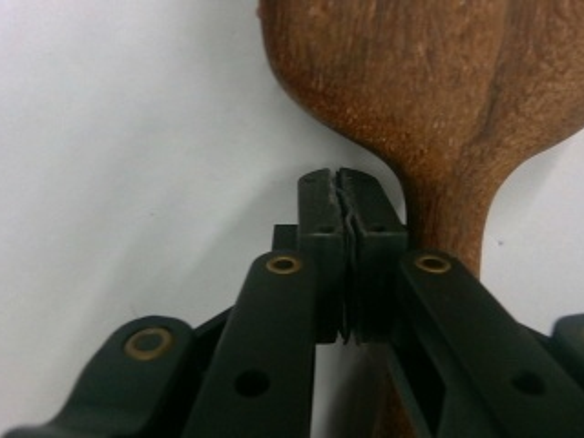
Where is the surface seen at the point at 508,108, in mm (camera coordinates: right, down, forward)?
(40, -20, 71)

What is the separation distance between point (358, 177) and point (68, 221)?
75mm

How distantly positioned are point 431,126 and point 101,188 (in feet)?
0.271

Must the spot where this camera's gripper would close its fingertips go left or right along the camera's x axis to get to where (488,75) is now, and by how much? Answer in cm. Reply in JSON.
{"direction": "right", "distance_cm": 2.7}

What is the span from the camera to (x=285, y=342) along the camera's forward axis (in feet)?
0.186

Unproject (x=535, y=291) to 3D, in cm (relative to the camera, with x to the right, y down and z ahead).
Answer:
(7.2, 2.1, 11.4)

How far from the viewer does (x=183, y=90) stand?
106 millimetres

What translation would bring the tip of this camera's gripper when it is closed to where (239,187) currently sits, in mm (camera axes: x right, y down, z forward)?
(-23, -4, 0)

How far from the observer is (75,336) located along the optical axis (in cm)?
10.5

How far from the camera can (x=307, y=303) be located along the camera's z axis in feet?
0.212

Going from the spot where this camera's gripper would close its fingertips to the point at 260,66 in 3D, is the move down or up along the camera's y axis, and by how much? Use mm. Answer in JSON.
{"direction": "up", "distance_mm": 36}

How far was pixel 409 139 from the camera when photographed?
0.240 ft

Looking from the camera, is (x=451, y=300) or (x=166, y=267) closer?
(x=451, y=300)

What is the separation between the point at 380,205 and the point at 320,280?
0.87 inches

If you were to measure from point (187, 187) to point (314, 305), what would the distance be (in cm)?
5.7

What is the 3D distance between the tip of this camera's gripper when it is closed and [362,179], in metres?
0.015

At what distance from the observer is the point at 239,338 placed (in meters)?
0.058

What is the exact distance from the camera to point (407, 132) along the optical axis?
0.073 metres

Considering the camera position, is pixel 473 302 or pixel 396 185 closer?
pixel 473 302

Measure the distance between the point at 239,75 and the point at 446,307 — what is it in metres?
0.079

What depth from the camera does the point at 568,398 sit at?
1.81 inches

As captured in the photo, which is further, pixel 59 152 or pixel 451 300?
pixel 59 152

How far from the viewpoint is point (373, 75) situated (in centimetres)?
7.0

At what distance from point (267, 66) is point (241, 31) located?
0.037ft

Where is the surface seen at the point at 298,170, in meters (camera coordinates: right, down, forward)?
(0.002, -0.013, 0.108)
